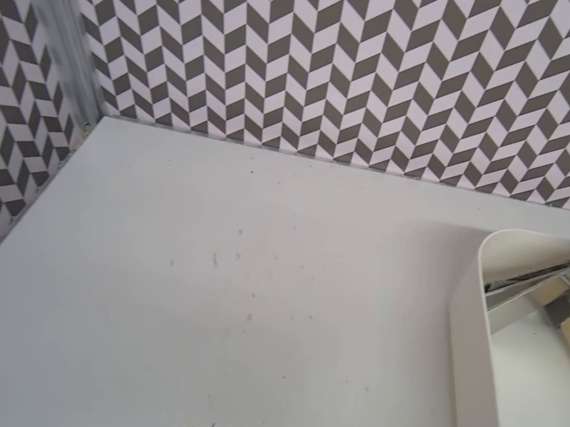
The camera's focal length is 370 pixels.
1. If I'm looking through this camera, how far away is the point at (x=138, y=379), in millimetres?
Looking through the camera, the point at (x=138, y=379) is about 281 millimetres away.
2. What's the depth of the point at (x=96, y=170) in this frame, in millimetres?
The camera is separated from the point at (x=96, y=170) by 431 millimetres.
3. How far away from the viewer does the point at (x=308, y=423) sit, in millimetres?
The camera is separated from the point at (x=308, y=423) by 277 millimetres.
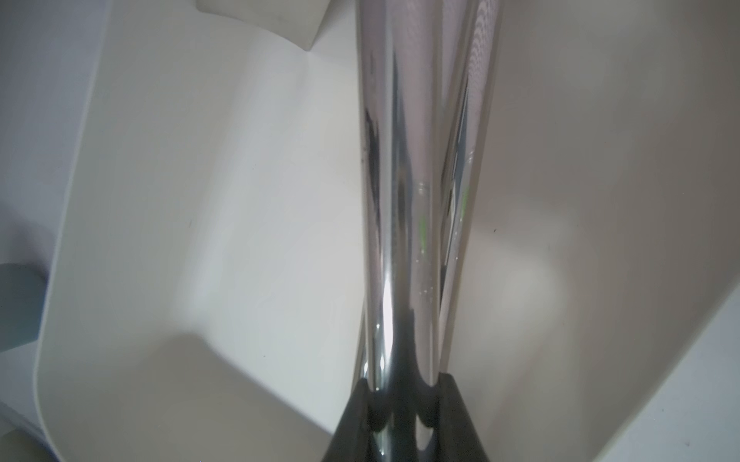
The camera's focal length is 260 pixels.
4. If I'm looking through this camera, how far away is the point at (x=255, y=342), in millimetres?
Looking through the camera, the point at (x=255, y=342) is about 201 millimetres away.
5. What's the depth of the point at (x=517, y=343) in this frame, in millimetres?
The camera is separated from the point at (x=517, y=343) by 172 millimetres.
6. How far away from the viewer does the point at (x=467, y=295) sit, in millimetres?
The camera is separated from the point at (x=467, y=295) by 173 millimetres.
